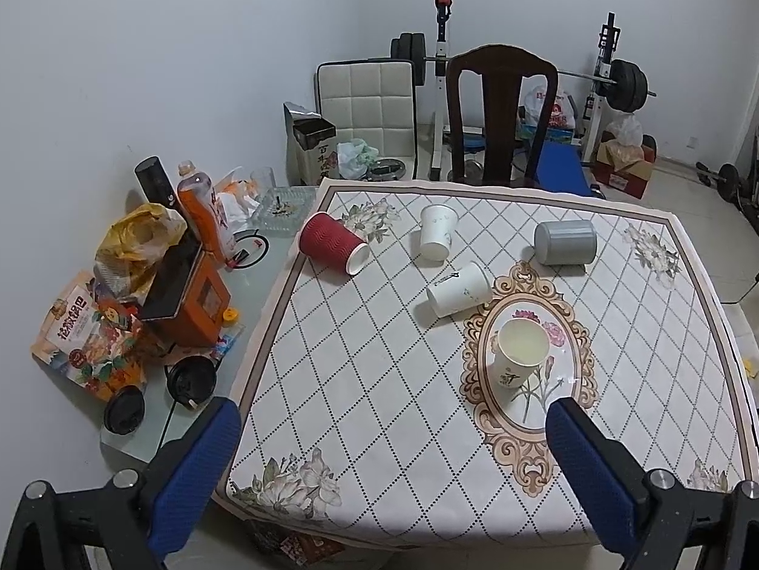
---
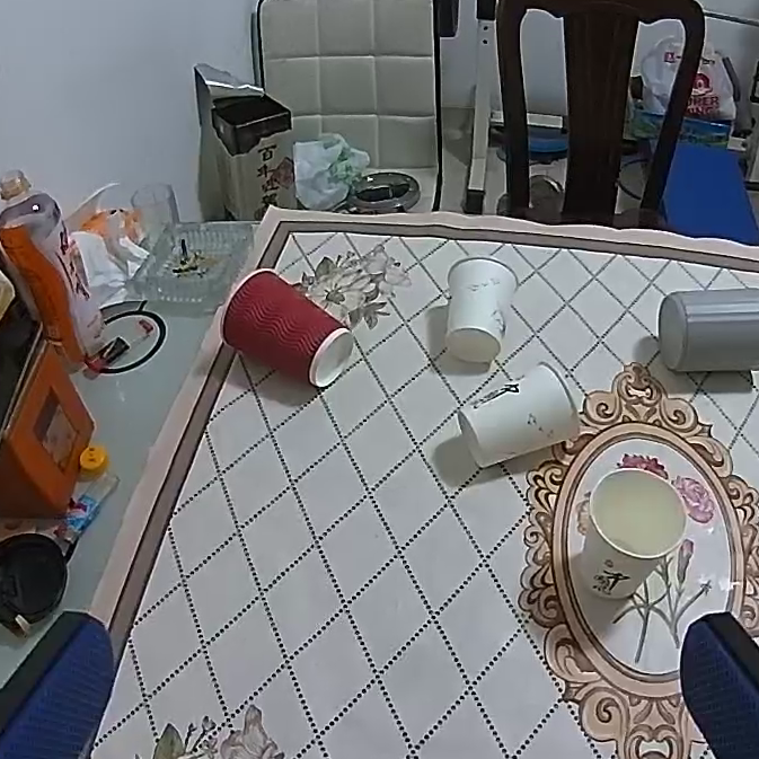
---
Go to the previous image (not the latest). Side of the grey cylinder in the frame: right.
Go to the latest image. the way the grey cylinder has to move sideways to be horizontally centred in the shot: left.
